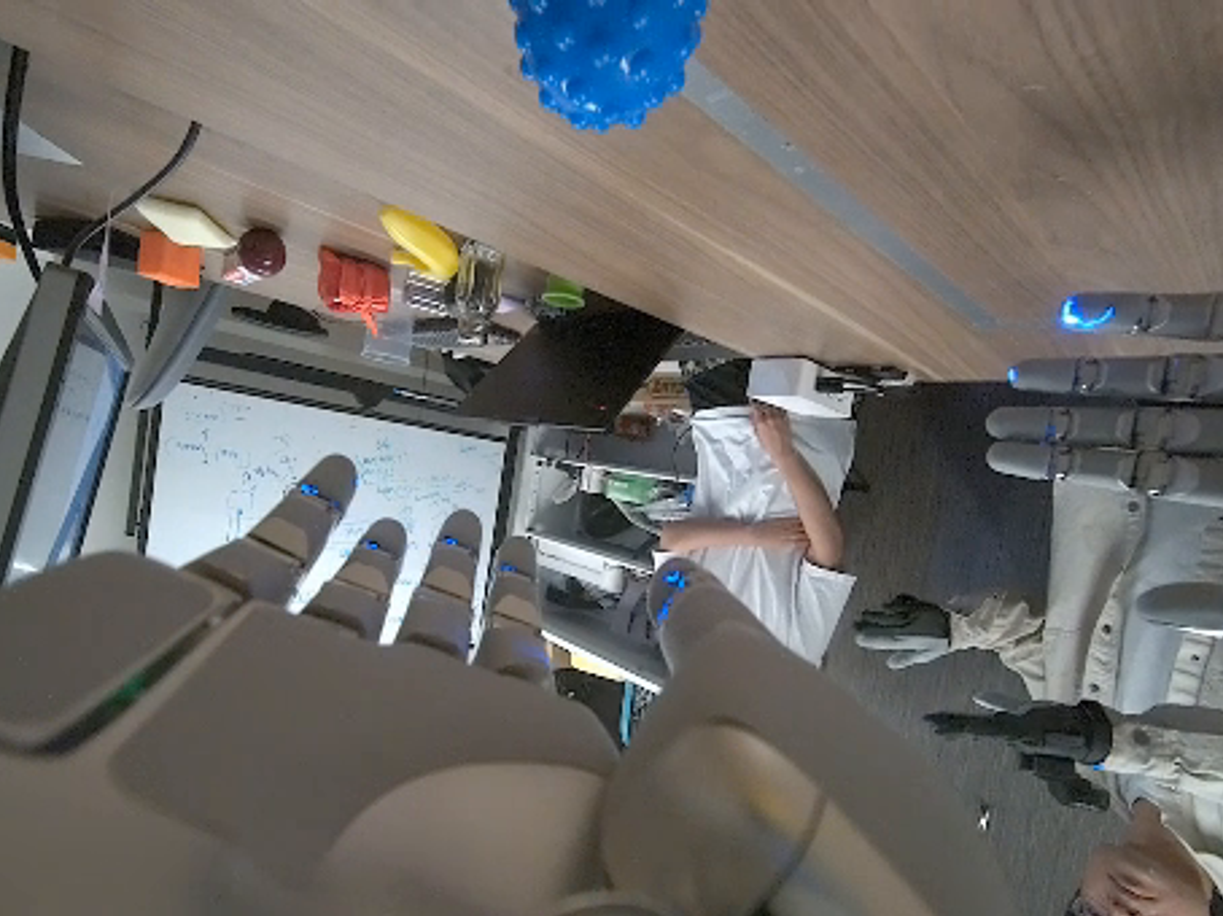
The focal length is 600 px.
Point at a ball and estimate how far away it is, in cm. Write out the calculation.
Pixel: (612, 57)
Opposite edges: (521, 66), (685, 66)
Size in pixels = 685 - 521 = 164 px
Real size: about 5.1 cm
Depth = focal length * real size / size in pixels = 600 * 5.1 / 164 = 18.7 cm
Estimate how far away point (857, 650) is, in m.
1.86
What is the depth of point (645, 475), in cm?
204.3
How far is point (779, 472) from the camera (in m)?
1.64
